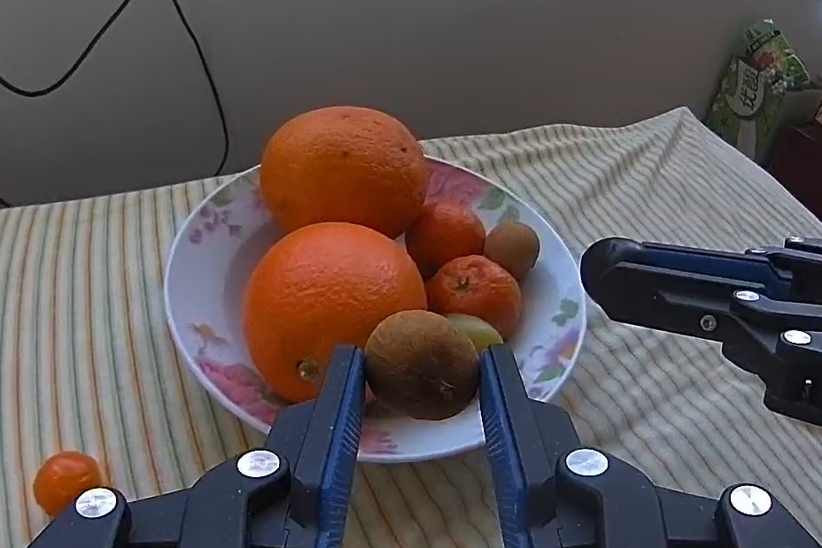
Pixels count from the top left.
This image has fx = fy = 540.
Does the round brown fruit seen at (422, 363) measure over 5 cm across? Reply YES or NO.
NO

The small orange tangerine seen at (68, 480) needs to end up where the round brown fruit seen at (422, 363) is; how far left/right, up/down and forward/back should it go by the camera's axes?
right 12.0 cm, then up 5.7 cm, then back 2.5 cm

